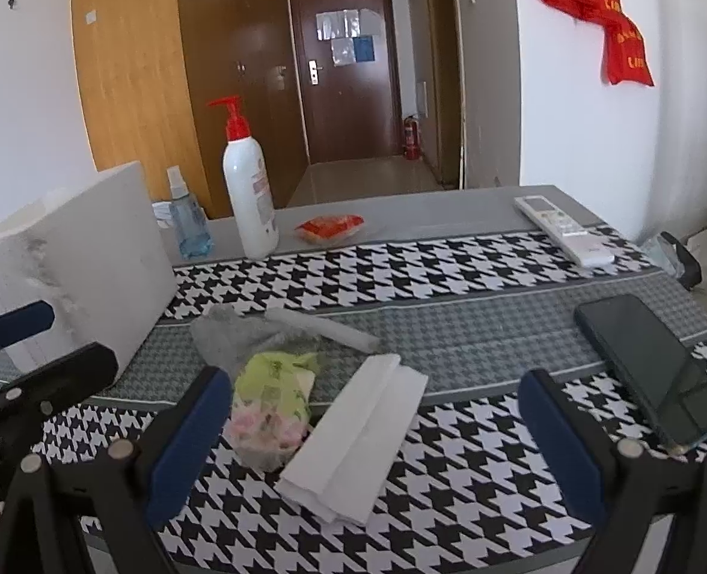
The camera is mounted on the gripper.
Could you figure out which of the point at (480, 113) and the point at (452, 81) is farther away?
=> The point at (452, 81) is further away.
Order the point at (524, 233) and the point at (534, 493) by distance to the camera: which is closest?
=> The point at (534, 493) is closer.
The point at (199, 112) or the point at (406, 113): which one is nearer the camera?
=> The point at (199, 112) is nearer the lens.
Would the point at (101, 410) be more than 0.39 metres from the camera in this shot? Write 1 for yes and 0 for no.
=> 0
